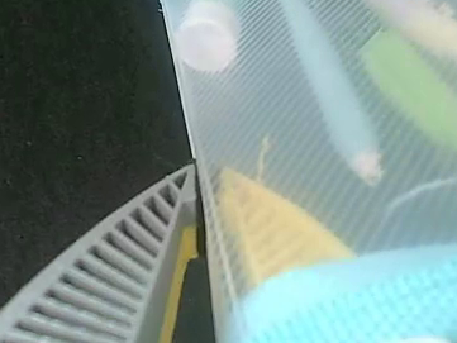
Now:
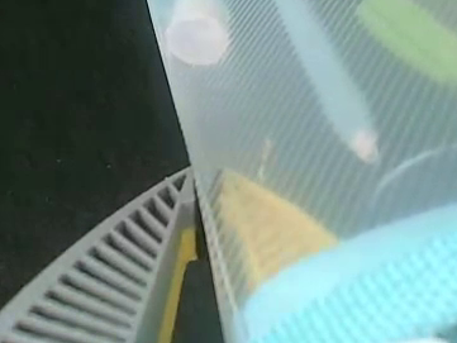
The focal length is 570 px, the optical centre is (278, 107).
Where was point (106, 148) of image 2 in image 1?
[82, 140]
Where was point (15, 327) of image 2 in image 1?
on the gripper
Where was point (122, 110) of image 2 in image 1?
[105, 105]
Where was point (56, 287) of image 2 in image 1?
on the gripper
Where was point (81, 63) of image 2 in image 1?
[73, 51]
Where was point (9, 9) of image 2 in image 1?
out of view
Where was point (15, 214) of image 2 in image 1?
out of view
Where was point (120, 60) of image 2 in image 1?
[114, 55]
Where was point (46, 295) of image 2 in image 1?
on the gripper
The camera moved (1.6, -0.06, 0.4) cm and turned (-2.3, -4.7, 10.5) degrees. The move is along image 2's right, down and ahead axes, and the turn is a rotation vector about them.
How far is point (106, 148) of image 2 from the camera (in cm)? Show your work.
Match in image 1: (82, 140)
Lens distortion: small
Without the rotation = (82, 140) rotated by (2.3, 4.7, -10.5) degrees = (140, 147)
Disparity in x = 140 - 106 = 34 px
Pixels from centre = 140 - 278 = -138 px
Depth = (focal length * move right - pixels from centre * move ahead) / disparity = (570 * 1.6 - (-138) * 0.4) / 34 = (912 - (-55.2)) / 34 = 967.2 / 34 = 28.4 cm
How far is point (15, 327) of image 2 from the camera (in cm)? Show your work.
Match in image 1: it moves with the camera, so can't triangulate
Depth by eye ~ 8.5 cm
